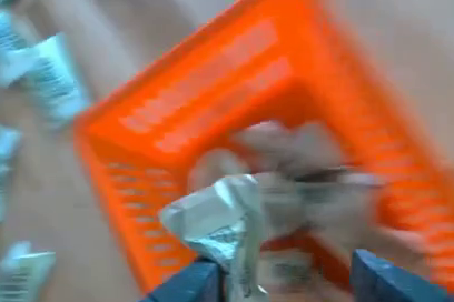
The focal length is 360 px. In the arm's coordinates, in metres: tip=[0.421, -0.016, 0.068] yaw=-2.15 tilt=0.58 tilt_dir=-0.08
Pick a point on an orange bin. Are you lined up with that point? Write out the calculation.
Orange bin: pixel (267, 66)
Where the gripper would land: (321, 261)
Error right in the image ≈ -0.020 m
Error up in the image ≈ 0.091 m
Image right, in the arm's axes = (cos(yaw), sin(yaw)) = (cos(-2.15), sin(-2.15)) = (-0.547, -0.837)
Image up, in the arm's axes = (-sin(yaw), cos(yaw)) = (0.837, -0.547)
Move = error right × image right + error up × image up = -0.020 × (-0.547, -0.837) + 0.091 × (0.837, -0.547) = (0.087, -0.033) m
New position = tip + move = (0.421, -0.016) + (0.087, -0.033) = (0.508, -0.049) m
Length of the move = √(0.087² + (-0.033)²) = 0.093 m
Lined up (within 0.02 m)? 0.093 ≥ 0.02, so no
